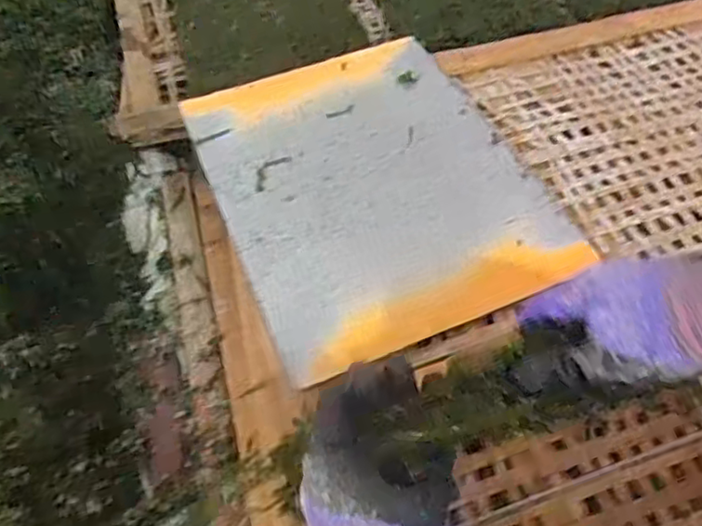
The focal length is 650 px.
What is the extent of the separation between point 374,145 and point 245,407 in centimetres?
28.8

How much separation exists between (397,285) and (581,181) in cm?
22.0

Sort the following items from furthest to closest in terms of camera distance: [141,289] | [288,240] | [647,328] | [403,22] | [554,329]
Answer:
[403,22]
[141,289]
[288,240]
[554,329]
[647,328]

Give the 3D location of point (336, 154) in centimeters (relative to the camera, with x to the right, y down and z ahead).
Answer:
(-1.5, -11.0, 66.0)

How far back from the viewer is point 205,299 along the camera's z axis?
0.70 meters

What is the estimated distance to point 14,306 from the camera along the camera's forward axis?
64.9cm

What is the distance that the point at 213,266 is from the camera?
72.7 cm

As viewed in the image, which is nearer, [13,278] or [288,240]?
[288,240]

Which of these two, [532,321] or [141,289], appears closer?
[532,321]

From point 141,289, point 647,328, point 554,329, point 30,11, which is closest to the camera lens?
point 647,328

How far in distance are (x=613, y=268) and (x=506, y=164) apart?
0.32 meters

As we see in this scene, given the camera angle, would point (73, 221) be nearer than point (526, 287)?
No

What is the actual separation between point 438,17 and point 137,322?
60.5cm

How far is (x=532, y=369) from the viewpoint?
356 mm

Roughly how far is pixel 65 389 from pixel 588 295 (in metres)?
0.51

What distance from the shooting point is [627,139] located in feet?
2.13

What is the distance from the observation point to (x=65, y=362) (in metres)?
0.65

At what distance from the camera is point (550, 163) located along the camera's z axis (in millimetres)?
632

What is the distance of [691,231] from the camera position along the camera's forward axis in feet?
1.86

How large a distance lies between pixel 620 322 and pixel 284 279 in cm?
31.0

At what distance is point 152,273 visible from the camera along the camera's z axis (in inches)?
30.18

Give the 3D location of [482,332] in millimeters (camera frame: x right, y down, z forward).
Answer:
(104, 55, 508)

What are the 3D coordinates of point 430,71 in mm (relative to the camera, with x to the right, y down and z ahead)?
(90, -217, 726)
